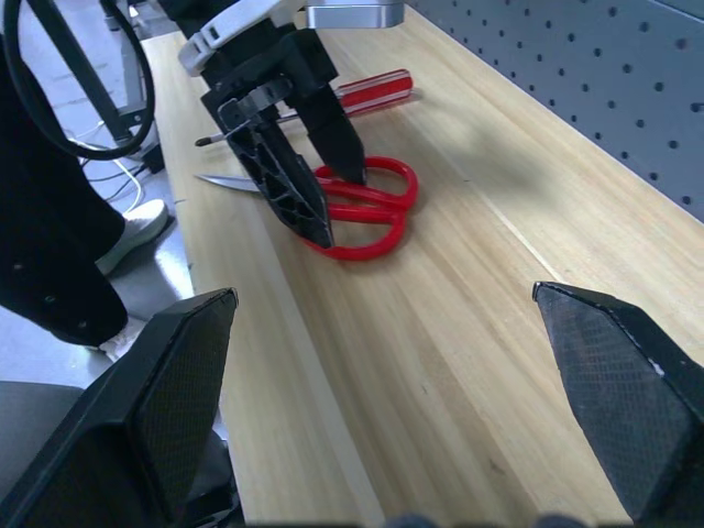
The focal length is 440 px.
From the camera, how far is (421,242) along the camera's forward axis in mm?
261

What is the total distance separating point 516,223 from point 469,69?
191 millimetres

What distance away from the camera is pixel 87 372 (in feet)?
3.248

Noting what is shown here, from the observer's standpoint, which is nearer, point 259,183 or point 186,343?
point 186,343

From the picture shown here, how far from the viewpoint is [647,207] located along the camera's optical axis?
0.269 metres

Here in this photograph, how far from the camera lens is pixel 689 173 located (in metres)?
0.244

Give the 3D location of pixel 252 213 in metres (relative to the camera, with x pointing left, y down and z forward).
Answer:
(0.065, -0.034, 0.295)

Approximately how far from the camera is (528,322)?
225mm

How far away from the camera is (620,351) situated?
0.236 ft

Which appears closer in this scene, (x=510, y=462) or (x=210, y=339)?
(x=210, y=339)

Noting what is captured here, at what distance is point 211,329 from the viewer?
0.089 meters

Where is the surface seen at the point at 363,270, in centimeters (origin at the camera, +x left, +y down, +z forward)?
(-0.9, 0.3, 25.3)

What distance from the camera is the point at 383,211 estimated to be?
0.886ft

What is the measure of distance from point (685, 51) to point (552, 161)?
0.301 ft

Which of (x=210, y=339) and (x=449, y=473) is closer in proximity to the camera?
(x=210, y=339)

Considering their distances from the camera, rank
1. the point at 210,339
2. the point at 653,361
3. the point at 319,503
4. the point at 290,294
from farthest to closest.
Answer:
the point at 290,294 → the point at 319,503 → the point at 210,339 → the point at 653,361

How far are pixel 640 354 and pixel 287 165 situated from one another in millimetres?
170

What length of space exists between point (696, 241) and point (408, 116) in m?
0.211

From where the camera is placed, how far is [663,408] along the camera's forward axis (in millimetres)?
62

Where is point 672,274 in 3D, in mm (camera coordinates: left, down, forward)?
(-180, 6, 236)

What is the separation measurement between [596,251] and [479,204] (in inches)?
2.89

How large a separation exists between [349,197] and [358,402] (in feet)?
0.447

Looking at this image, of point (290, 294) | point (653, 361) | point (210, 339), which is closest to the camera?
point (653, 361)
